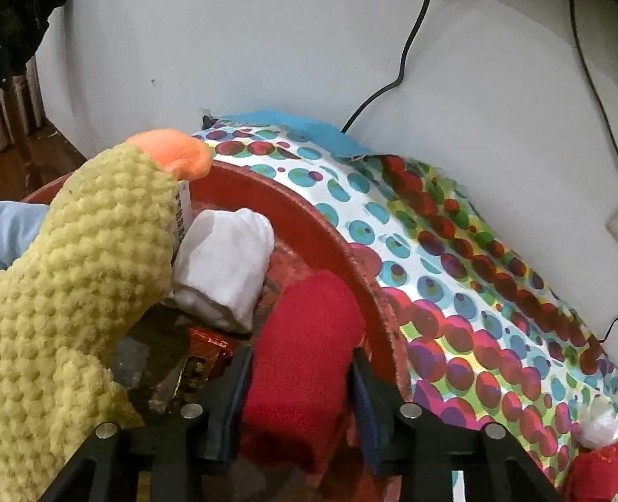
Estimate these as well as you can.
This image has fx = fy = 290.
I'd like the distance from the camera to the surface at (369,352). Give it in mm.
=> That's 151 millimeters.
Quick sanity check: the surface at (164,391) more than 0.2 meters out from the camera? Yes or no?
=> no
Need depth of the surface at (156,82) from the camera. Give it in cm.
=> I'd say 46.9 centimeters.
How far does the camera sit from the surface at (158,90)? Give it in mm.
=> The surface at (158,90) sits about 479 millimeters away.
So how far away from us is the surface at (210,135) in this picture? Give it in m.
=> Maybe 0.283 meters.
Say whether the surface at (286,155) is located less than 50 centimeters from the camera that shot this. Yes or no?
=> yes
